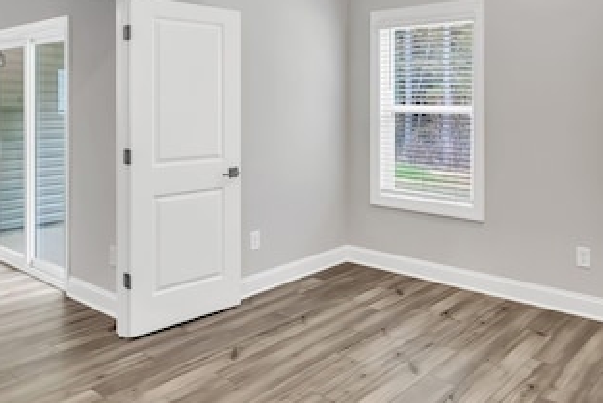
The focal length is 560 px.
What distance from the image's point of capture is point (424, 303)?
409 centimetres

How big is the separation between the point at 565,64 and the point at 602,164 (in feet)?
2.35

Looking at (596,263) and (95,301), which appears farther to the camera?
(95,301)

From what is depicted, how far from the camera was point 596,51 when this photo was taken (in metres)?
3.39

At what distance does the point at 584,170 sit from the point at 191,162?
264cm

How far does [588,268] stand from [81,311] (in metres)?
3.51

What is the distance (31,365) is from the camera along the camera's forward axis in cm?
346

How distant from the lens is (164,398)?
302cm

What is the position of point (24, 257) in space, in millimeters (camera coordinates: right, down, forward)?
(-2348, 435, 5245)

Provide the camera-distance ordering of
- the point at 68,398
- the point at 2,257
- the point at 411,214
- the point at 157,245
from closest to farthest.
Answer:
the point at 68,398, the point at 157,245, the point at 411,214, the point at 2,257

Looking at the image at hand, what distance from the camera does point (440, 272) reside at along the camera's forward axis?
4489 millimetres

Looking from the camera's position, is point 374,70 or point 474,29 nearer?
point 474,29

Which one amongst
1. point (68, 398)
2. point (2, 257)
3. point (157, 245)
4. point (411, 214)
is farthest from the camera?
point (2, 257)

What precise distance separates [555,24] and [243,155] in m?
2.44

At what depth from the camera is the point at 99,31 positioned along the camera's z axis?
393 cm

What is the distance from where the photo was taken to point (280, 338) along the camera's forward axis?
11.9ft

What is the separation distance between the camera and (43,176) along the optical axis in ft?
16.4

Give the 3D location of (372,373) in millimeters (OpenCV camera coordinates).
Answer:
(405, 906, 3149)

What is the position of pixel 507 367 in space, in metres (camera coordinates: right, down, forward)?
(1.15, 0.90, 3.13)

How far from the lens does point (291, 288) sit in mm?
4530

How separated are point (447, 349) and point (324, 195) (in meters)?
1.91

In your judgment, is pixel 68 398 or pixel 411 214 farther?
pixel 411 214

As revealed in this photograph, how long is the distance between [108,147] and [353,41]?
7.29ft
